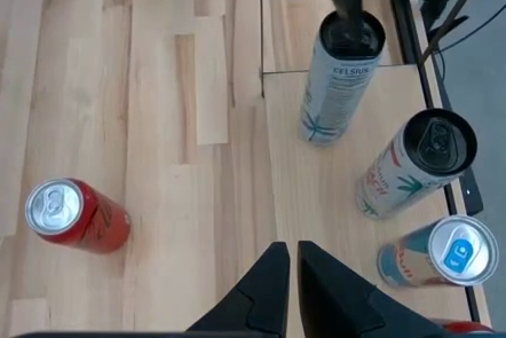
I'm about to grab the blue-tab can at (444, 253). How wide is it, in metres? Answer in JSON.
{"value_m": 0.049}
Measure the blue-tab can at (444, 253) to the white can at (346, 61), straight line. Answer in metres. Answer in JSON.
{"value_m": 0.165}
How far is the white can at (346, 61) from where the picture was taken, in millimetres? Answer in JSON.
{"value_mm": 292}
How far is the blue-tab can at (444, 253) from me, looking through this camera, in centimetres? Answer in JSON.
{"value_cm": 27.8}
